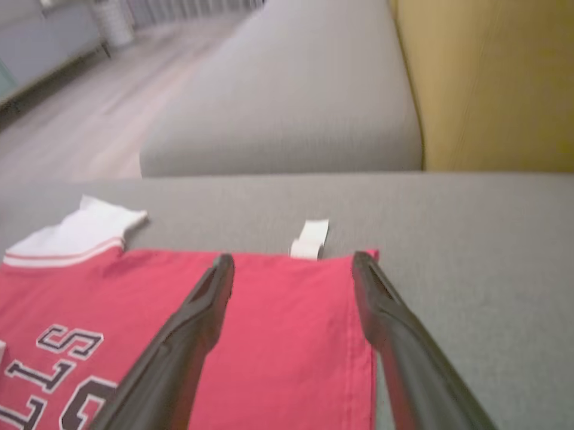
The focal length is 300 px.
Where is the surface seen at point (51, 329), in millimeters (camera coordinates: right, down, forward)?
(-217, 105, 259)

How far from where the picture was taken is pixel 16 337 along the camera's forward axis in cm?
25.9

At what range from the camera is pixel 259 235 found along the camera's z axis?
0.305 metres

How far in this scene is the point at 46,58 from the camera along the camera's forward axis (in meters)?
2.140

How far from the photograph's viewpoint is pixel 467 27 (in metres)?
0.354

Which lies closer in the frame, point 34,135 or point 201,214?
point 201,214

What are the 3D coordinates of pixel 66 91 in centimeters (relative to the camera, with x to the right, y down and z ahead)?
(-165.6, -93.1, 224.2)

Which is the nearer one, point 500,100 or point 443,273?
point 443,273

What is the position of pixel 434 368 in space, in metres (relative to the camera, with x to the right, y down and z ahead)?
(0.032, 0.033, 0.060)

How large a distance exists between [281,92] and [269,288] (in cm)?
45.9

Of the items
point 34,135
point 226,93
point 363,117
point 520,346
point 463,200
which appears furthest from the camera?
point 34,135

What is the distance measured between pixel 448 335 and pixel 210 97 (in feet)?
2.041

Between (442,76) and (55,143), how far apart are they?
6.050ft

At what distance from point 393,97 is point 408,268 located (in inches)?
16.49

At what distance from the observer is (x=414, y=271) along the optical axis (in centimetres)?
24.5

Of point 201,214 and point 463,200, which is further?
point 201,214

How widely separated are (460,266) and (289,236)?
0.507 feet

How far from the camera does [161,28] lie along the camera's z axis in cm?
324.3

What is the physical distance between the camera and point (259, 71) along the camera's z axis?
680 mm

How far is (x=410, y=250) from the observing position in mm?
262

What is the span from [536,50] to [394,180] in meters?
0.197

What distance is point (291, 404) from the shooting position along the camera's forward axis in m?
0.182

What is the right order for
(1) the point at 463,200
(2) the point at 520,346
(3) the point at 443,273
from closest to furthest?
(2) the point at 520,346 < (3) the point at 443,273 < (1) the point at 463,200
